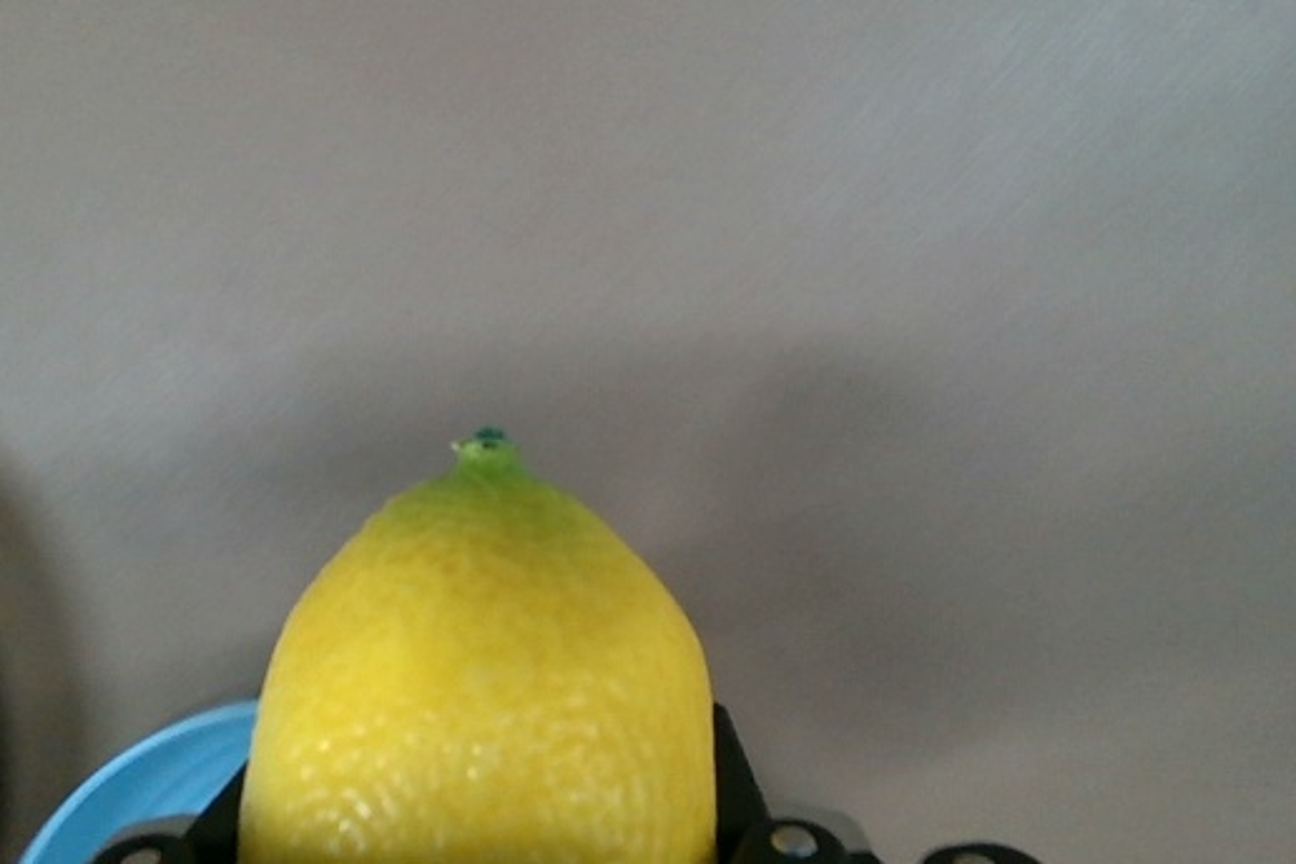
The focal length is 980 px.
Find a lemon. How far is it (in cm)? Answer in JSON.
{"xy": [475, 804], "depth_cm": 11.1}
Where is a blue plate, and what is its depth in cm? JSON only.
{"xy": [179, 767], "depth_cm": 23.3}
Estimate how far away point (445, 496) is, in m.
0.14
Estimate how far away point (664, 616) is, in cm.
13.4
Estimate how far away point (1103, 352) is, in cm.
20.0
